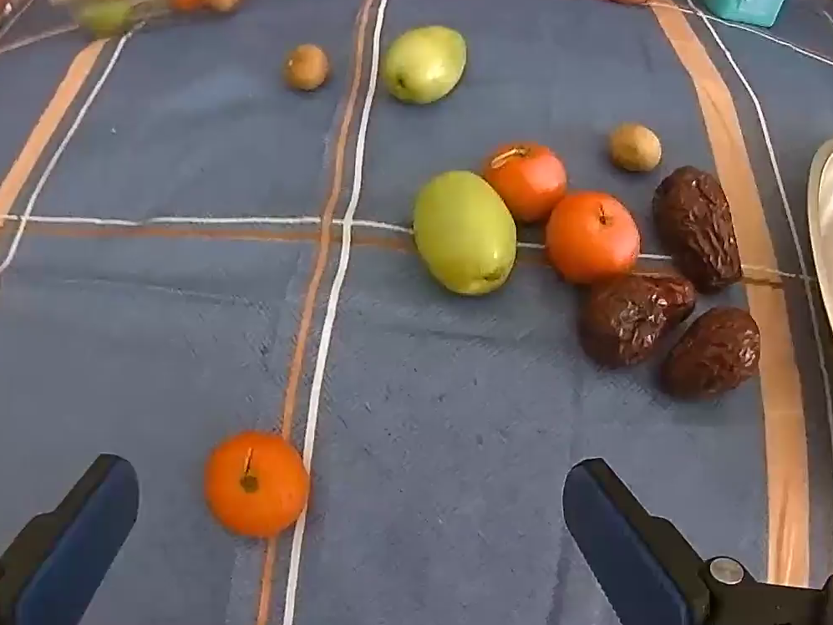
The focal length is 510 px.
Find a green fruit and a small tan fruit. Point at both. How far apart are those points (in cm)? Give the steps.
Green fruit: at (464, 235), depth ≈ 18.5 cm
Small tan fruit: at (637, 151), depth ≈ 20.6 cm
Difference across the image ≈ 10.5 cm
Depth difference = 20.6 - 18.5 = 2.1 cm
Total distance = sqrt(difference across the image^2 + depth difference^2) = sqrt(10.5^2 + 2.1^2) = 10.7 cm
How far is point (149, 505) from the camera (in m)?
0.185
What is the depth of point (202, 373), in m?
0.207
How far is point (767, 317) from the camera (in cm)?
17.6
